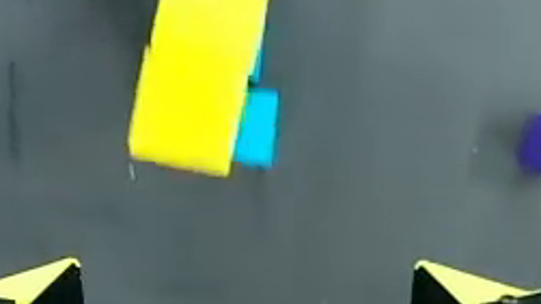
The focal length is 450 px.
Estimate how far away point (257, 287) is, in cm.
22.6
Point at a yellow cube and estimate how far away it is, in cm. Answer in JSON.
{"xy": [188, 104], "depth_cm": 13.0}
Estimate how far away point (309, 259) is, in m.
0.226
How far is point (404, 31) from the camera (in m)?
0.218
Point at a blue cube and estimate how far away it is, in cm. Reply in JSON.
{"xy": [255, 147], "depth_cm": 19.1}
